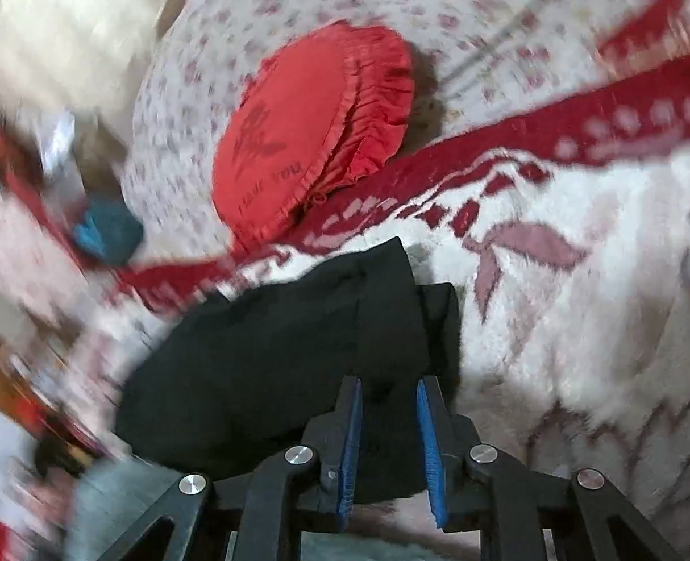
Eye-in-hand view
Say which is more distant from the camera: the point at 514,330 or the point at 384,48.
the point at 384,48

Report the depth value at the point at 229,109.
685 mm

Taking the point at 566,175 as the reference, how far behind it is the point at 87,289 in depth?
1195 mm

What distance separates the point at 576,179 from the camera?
174 mm

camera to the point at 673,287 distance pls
103 mm

